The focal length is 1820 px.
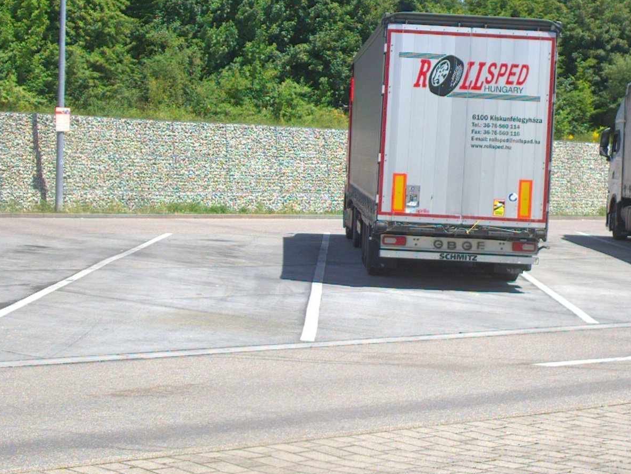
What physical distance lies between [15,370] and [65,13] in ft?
120

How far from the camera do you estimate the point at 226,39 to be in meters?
56.5

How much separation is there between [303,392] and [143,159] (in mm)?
37093

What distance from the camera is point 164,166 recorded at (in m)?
51.1

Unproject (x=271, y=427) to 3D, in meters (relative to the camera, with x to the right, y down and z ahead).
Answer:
(-0.28, 1.21, 11.65)

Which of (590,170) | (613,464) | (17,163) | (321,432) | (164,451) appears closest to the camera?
(613,464)

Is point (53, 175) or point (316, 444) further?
point (53, 175)

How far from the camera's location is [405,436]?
10.3 meters

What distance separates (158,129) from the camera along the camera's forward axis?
51.1m

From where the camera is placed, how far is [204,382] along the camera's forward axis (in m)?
14.6

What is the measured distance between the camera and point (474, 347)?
1860 centimetres

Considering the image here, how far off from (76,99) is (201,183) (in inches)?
217

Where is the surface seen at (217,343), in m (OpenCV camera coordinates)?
(-1.00, 1.08, 18.64)

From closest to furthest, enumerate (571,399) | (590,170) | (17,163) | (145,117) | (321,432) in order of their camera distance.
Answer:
1. (321,432)
2. (571,399)
3. (17,163)
4. (145,117)
5. (590,170)

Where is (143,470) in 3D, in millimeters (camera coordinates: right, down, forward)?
(-843, 1133, 8925)

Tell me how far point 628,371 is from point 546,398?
106 inches

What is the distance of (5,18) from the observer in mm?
51990

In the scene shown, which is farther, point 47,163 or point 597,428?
point 47,163

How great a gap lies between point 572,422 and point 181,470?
313 centimetres

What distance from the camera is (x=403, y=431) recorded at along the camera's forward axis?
450 inches

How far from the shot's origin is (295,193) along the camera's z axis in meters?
54.3

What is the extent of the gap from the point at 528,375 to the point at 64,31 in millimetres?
38352

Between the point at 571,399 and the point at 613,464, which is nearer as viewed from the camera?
the point at 613,464
